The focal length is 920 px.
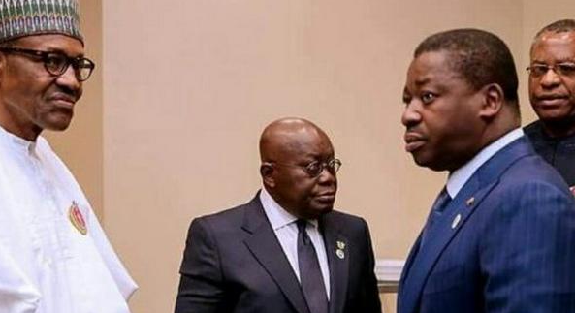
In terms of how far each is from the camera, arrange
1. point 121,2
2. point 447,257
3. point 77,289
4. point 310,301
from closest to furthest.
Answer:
point 447,257
point 77,289
point 310,301
point 121,2

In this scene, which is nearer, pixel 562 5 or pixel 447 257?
pixel 447 257

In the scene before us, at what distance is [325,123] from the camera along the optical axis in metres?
3.59

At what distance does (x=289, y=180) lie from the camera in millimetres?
2544

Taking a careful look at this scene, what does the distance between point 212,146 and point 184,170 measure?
139 millimetres

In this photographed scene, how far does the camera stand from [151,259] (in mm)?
3457

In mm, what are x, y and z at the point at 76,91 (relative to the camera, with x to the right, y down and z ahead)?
(-460, -141, 1997)

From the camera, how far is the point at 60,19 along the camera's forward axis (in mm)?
2010

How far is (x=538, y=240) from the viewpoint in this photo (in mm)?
1404

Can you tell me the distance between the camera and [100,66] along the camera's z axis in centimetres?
360

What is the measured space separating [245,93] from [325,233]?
1067 mm

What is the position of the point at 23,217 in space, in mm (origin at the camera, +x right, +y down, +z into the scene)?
(-540, 125, 1870)

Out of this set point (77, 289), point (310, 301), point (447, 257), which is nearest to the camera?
point (447, 257)

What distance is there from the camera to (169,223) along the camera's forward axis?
3.46 meters

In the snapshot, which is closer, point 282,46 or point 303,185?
point 303,185

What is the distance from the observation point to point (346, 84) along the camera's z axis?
3619mm

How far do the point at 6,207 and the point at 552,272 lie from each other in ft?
3.48

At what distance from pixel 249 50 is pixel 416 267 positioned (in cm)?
202

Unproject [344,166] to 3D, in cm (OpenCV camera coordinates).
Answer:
(23, 4, 362)

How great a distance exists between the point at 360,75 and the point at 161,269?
1087mm

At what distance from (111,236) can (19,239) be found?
1.62 m

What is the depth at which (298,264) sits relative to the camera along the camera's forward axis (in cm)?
250

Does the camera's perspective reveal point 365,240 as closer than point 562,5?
Yes
